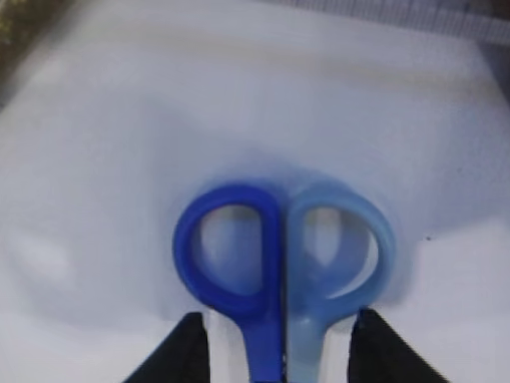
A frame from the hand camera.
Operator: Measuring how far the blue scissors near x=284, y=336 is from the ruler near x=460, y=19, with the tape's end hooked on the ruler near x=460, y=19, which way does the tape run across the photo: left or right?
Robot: left
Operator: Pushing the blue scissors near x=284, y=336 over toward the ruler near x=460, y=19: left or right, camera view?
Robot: right
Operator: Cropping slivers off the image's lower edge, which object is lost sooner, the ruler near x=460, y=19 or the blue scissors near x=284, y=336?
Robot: the blue scissors
